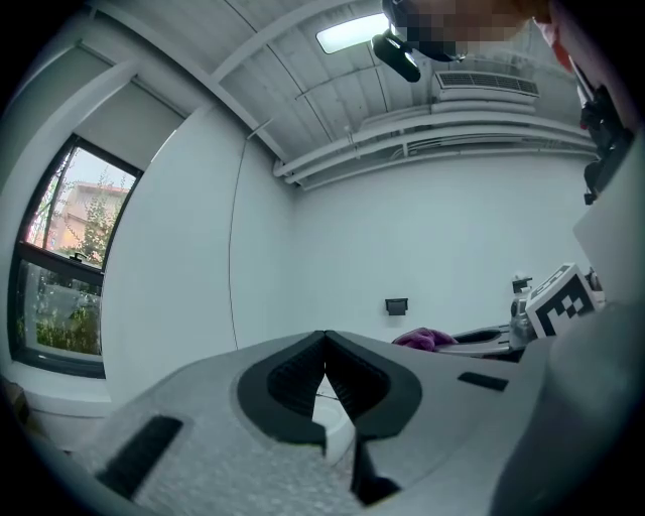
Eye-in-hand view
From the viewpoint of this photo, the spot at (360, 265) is 1.39 meters away.
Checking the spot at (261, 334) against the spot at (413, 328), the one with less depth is the spot at (413, 328).
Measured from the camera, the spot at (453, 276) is 1.00 meters away.
